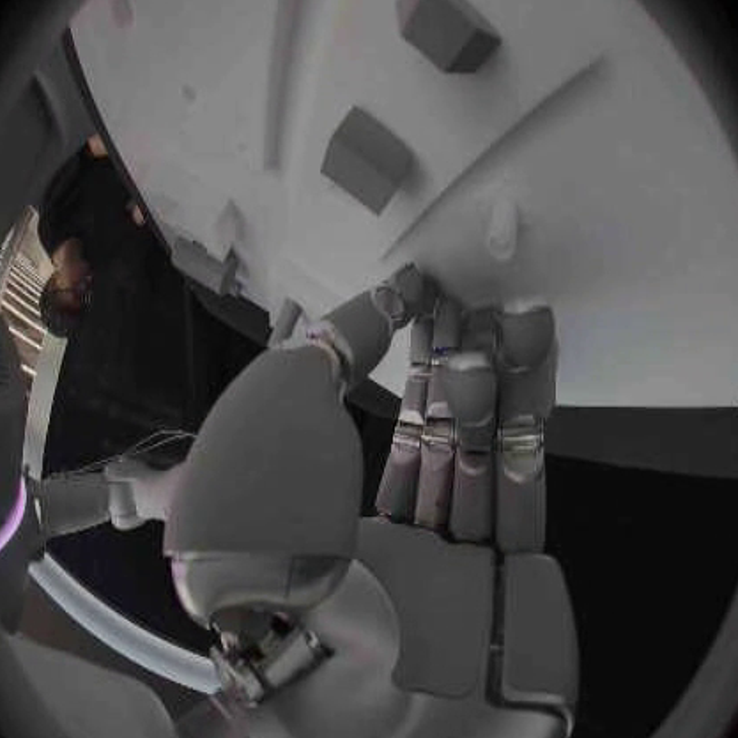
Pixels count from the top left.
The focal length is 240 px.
How far is it from pixel (379, 268) over to pixel (211, 241)?
A. 8 centimeters
B. 21 centimeters
C. 36 centimeters
D. 13 centimeters
Answer:
D.
How far does the camera sit from pixel (177, 190)?
A. 24 centimeters
B. 12 centimeters
Answer:
B.
How far away does pixel (388, 181) sit from the point where this was shot?
A. 10 centimeters
B. 4 centimeters
C. 15 centimeters
D. 6 centimeters
Answer:
D.
Distance of pixel (379, 268) from the lens?
A. 13 centimeters
B. 23 centimeters
C. 8 centimeters
D. 4 centimeters
Answer:
A.
Tell me how far into the scene pixel (422, 257) sits, measured from the camera.
A. 7 centimeters
B. 11 centimeters
Answer:
B.
Say the depth of pixel (501, 276).
A. 17 centimeters
B. 10 centimeters
Answer:
B.
